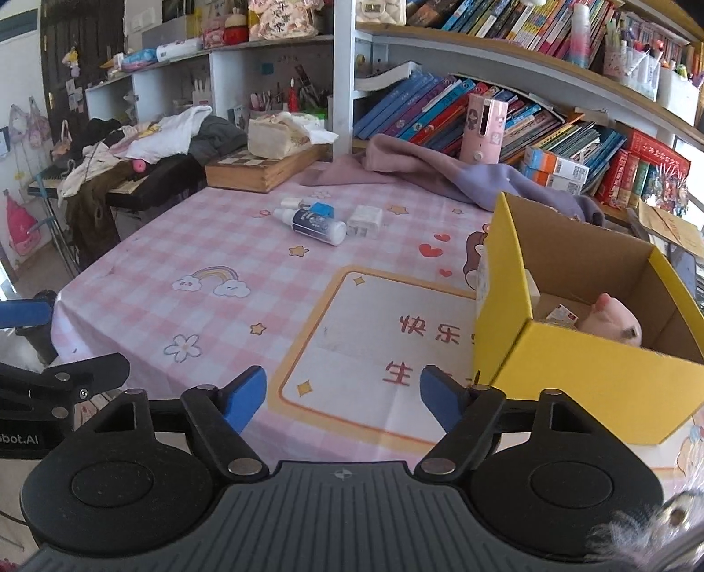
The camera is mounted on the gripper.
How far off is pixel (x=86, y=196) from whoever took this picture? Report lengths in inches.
around 24.1 in

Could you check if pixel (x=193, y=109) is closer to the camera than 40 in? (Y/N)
Y

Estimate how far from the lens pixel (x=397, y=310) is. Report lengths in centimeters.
around 34.7 cm

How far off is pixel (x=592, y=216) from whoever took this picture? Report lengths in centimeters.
around 50.0 cm

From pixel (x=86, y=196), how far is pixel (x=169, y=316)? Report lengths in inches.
around 23.2 in

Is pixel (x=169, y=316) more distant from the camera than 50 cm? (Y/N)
N

